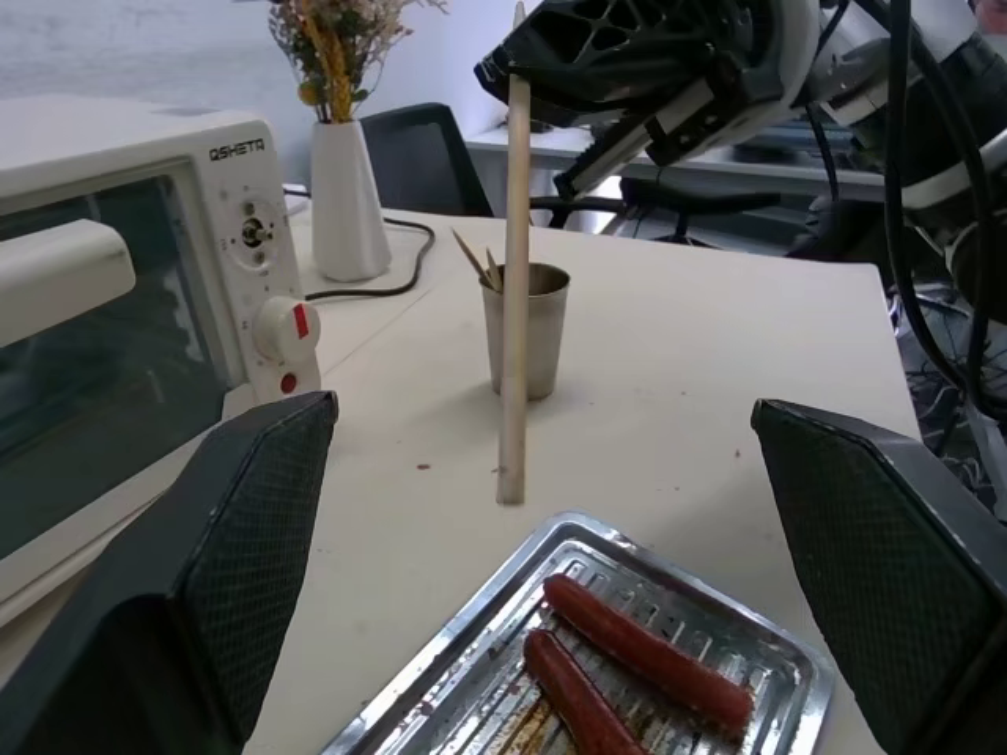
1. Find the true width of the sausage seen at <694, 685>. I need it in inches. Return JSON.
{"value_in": 0.7}
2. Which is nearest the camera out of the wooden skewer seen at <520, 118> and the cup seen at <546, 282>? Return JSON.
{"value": "wooden skewer"}
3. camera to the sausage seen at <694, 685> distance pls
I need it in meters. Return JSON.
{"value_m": 0.241}
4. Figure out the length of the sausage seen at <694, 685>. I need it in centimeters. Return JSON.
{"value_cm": 9.6}
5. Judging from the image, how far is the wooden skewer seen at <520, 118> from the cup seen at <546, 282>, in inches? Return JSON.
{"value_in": 10.9}
